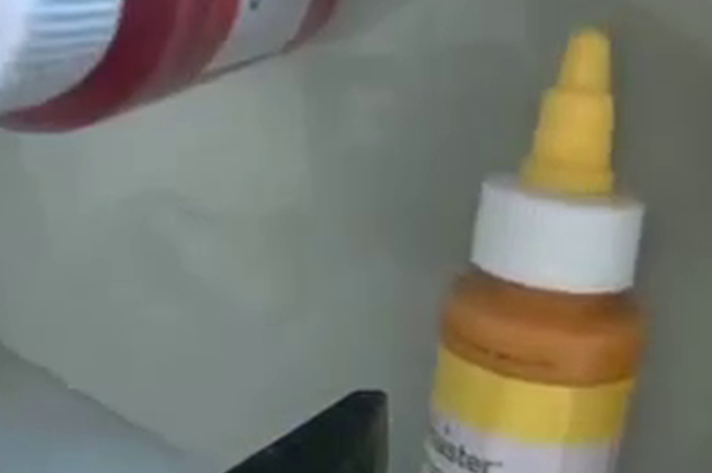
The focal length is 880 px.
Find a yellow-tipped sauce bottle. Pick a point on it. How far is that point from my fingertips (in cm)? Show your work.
Where the fingertips would meet: pixel (570, 431), depth ≈ 11.0 cm
Yellow-tipped sauce bottle: pixel (539, 327), depth ≈ 14.0 cm
Ahead = object depth − fingertip depth = 14.0 − 11.0 = 3.0 cm
Right of the fingertips ≈ -0.2 cm
Down from the fingertips ≈ -1.1 cm
Total distance = √(ahead² + right² + down²) = √(3.0² + (-0.2)² + (-1.1)²) = 3.2 cm
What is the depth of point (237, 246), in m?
0.174
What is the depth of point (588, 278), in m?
0.140
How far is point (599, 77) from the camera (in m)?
0.140
